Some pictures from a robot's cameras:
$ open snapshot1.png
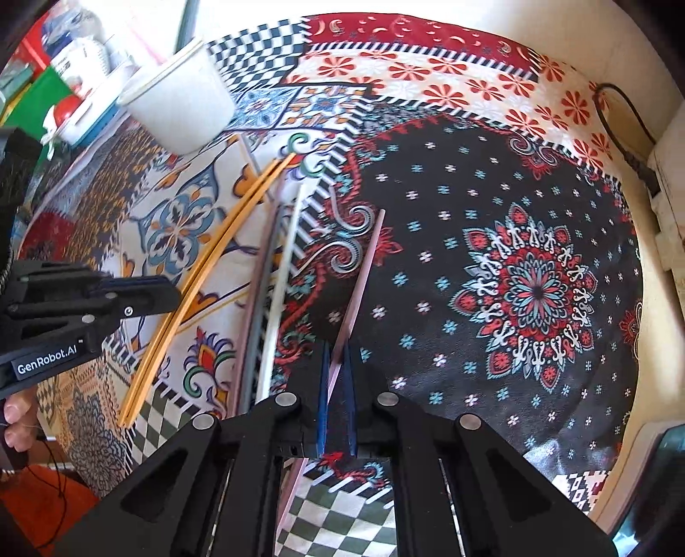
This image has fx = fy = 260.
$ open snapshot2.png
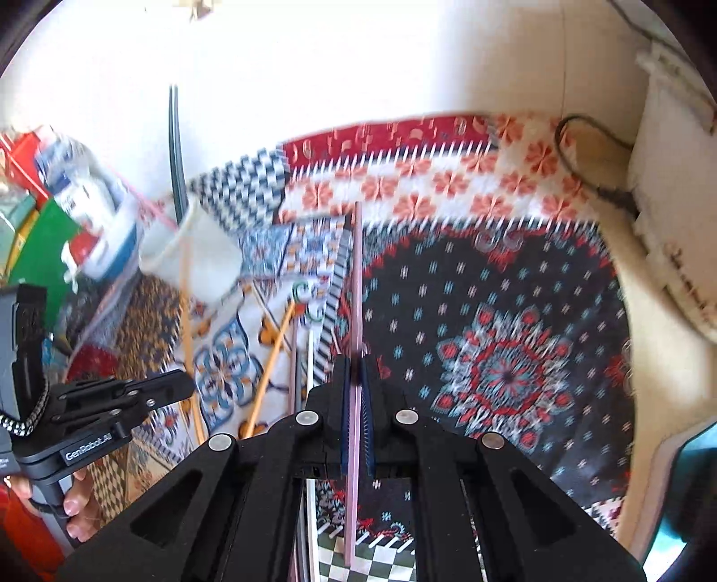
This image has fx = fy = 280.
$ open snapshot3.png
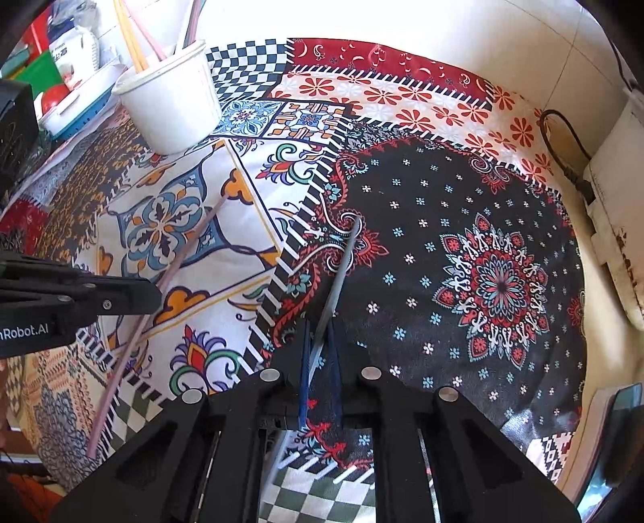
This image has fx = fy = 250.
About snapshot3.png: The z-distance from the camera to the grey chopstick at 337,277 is 14 centimetres.
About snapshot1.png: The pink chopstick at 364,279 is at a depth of 14 centimetres.
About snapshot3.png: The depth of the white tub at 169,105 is 15 centimetres.
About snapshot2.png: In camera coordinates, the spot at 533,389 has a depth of 15 centimetres.
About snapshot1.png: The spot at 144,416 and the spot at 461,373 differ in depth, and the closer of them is the spot at 461,373.
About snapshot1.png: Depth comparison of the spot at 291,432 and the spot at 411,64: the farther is the spot at 411,64.
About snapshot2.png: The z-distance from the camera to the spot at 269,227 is 31 centimetres.
